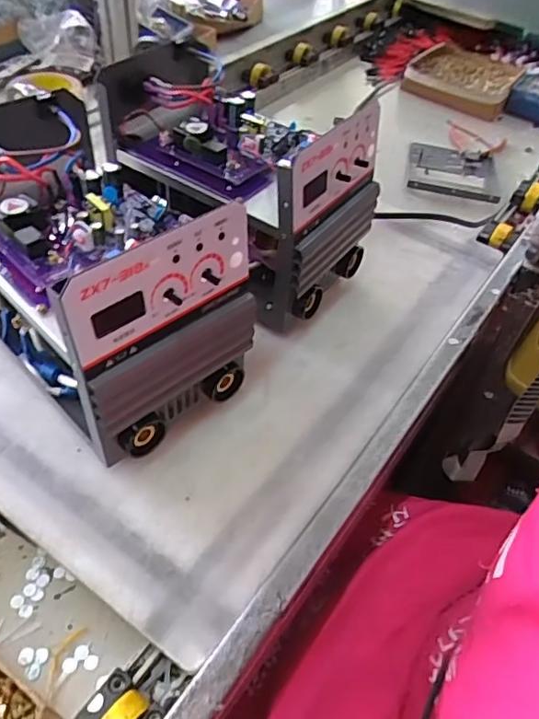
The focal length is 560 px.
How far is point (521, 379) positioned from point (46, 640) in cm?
61.4

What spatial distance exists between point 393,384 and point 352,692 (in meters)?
0.286

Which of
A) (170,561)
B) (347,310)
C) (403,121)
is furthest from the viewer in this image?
(403,121)

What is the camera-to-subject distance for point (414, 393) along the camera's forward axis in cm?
53.8

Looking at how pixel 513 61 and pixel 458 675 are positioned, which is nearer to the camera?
pixel 458 675

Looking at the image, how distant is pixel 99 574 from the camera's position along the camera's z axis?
0.403m

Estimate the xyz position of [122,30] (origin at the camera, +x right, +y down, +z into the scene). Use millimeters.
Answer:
(-208, -464, 803)

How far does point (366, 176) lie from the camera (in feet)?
1.833

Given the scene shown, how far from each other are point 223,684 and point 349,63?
1300 millimetres

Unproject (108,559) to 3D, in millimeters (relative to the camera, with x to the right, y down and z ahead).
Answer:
(-120, 148, 411)

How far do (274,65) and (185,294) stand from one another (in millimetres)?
912

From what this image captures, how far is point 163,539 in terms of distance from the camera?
0.424 m

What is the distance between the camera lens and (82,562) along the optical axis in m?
0.407

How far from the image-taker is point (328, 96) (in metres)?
1.248

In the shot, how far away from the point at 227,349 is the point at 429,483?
81.1 centimetres

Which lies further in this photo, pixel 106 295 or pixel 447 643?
pixel 447 643

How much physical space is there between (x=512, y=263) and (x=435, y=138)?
1.726 feet

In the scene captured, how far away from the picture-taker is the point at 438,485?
3.780 ft

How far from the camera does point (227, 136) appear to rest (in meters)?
0.574

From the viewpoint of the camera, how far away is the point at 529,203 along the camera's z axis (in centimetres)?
87.7

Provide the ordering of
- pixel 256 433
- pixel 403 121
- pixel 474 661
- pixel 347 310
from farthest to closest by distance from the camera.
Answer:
pixel 403 121
pixel 347 310
pixel 256 433
pixel 474 661

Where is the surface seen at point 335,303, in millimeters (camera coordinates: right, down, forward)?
(73, -63, 630)

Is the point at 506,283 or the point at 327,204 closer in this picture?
the point at 327,204
